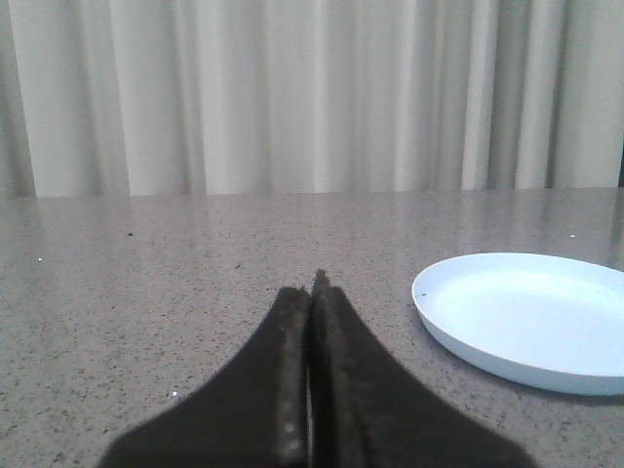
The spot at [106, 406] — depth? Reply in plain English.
It's 0.273 m away.
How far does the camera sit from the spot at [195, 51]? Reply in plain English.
I'd estimate 0.721 m.
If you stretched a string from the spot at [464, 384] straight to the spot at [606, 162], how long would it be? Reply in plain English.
Around 0.623 m.
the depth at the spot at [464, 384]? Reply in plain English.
Around 0.284 m.
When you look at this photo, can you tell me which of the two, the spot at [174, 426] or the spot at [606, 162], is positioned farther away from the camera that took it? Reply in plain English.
The spot at [606, 162], it's more distant.
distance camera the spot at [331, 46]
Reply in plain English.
Roughly 0.708 m.
